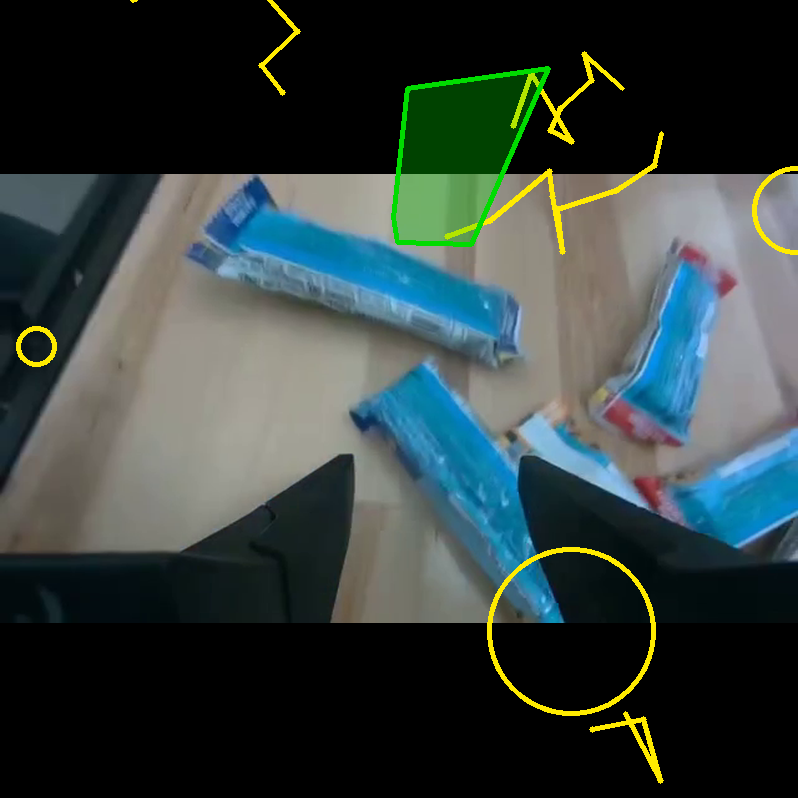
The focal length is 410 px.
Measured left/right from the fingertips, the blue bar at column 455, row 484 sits 0.3 inches to the right.
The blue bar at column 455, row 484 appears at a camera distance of 5.0 inches.
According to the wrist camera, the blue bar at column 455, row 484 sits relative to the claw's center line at 0.6 inches down.
